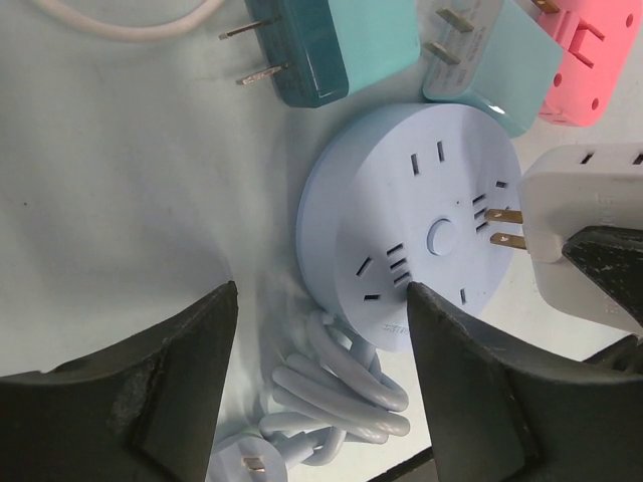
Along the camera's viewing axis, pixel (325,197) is 13.6 centimetres out.
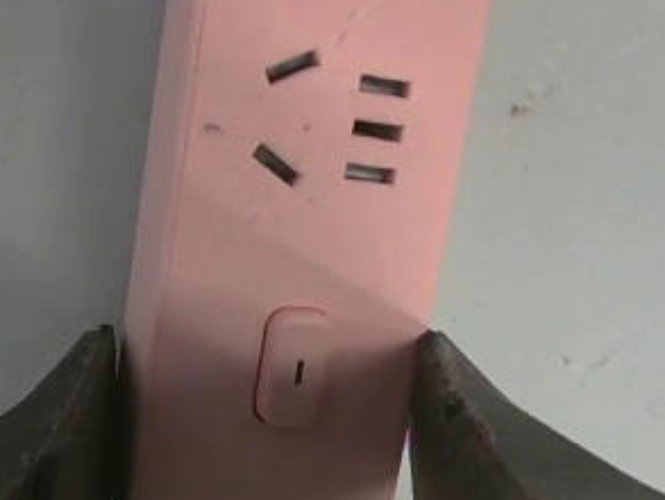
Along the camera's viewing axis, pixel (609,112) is 16.9 centimetres out.
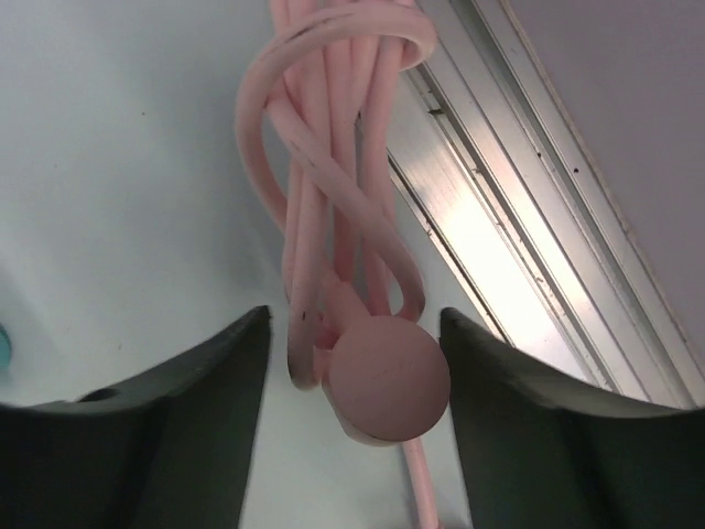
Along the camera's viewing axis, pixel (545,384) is 8.1 centimetres out.
